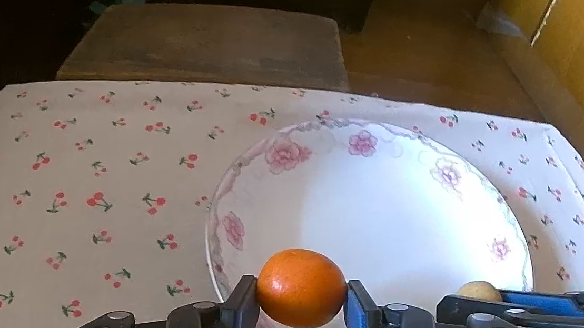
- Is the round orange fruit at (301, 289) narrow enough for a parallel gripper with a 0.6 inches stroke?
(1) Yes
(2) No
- 2
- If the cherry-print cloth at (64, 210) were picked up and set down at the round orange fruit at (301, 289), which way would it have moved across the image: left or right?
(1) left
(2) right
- 2
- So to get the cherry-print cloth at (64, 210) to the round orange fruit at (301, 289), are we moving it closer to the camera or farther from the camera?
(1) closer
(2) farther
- 1
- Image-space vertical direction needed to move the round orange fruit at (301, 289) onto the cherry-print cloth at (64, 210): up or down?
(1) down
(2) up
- 2
